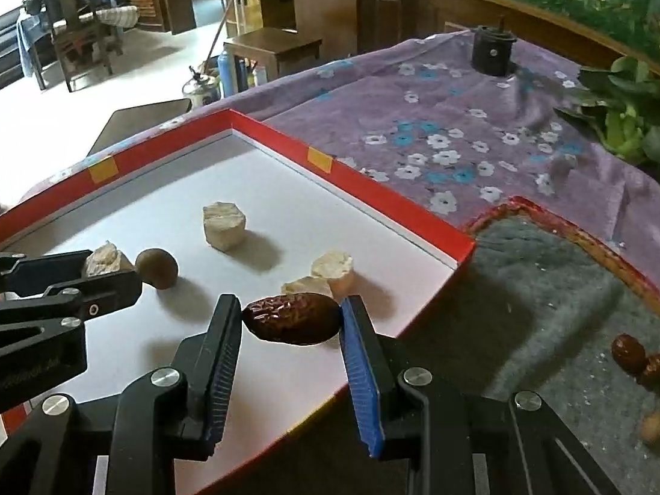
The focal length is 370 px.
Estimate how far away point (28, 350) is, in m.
0.083
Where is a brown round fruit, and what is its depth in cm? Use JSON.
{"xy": [154, 264], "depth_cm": 20.5}
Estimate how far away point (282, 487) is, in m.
0.137
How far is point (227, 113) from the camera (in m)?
0.354
